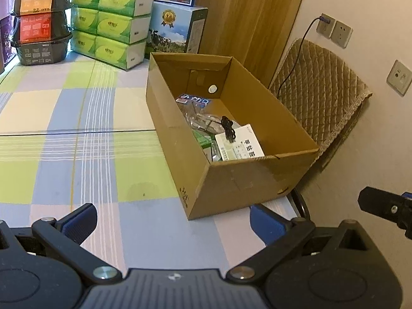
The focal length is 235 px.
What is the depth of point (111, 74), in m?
0.645
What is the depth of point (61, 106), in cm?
50.8
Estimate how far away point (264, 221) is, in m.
0.116
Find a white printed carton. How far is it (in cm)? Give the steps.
Position in the image: (240, 147)
Opposite edges: (219, 152), (257, 140)
Apparent span = sqrt((257 - 219)^2 + (152 - 140)^2) = 40 px
Real span ≈ 7.2 cm
Depth = focal length * real span / apparent span = 235 * 7.2 / 40 = 42.3 cm
